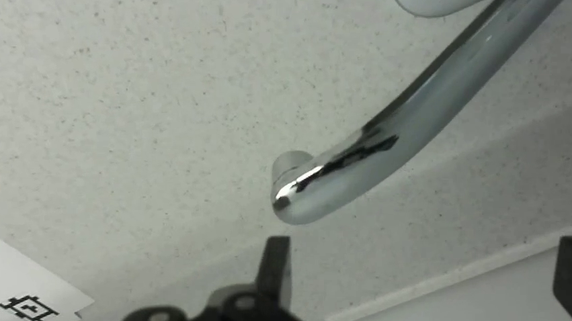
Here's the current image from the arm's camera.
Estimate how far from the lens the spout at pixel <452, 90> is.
7.5 in.
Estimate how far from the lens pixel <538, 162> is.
12.9 in.
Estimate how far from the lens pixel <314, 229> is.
15.1 in.
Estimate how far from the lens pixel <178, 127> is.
13.6 in.
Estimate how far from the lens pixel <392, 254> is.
13.5 in.
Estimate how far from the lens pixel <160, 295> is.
17.4 in.
